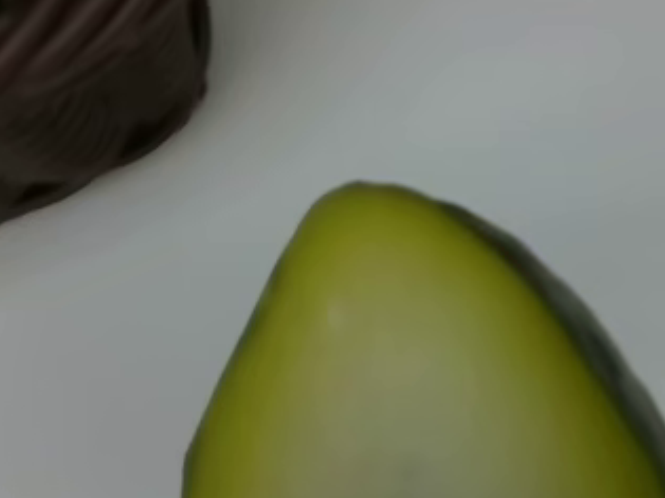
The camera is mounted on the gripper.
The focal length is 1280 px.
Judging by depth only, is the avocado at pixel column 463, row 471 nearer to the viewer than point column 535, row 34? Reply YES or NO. YES
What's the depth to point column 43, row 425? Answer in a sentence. Along the camera's viewing axis, point column 43, row 425 is 23.4 centimeters out.
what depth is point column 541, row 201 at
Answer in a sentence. The picture puts point column 541, row 201 at a depth of 22.5 centimeters.
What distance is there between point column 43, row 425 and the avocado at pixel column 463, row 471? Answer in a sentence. The segment joining point column 43, row 425 and the avocado at pixel column 463, row 471 has a length of 15.4 centimeters.
